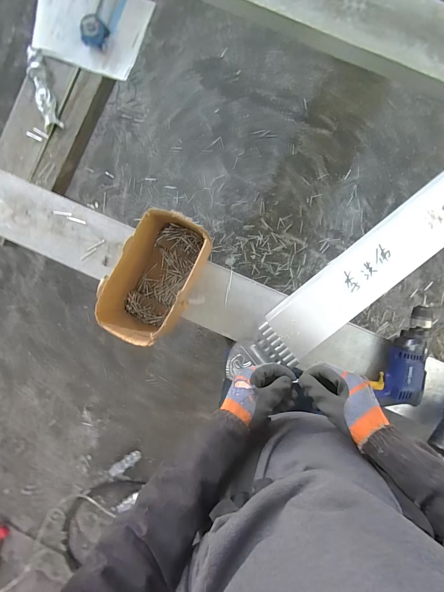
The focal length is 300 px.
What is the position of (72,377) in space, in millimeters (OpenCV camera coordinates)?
(-709, 387, 1408)

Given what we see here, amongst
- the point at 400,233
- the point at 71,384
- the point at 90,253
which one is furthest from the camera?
the point at 71,384

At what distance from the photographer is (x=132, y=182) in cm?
134.6

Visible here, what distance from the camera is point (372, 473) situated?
40.7cm

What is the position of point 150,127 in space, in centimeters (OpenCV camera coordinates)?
(-32.2, -76.0, 133.5)

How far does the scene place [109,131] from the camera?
1.33 metres

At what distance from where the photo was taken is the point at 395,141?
1235 millimetres

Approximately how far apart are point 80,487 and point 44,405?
427 millimetres

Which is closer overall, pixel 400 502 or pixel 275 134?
pixel 400 502

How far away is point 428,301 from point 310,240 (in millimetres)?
557

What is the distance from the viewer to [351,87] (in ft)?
4.08

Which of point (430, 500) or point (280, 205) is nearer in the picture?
point (430, 500)

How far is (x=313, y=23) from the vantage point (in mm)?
662

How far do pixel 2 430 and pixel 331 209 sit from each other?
1.82m

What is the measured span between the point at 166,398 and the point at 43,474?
2.337 ft

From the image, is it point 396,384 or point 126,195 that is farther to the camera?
point 126,195

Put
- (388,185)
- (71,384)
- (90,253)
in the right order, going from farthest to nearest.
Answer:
(71,384), (388,185), (90,253)

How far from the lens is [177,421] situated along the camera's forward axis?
1412mm

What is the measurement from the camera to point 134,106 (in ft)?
4.38

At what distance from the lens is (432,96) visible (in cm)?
119.7

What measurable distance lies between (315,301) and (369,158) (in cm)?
98.9

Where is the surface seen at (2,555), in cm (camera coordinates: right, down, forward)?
(-107.8, 127.7, 145.6)

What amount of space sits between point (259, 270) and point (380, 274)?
0.77 metres
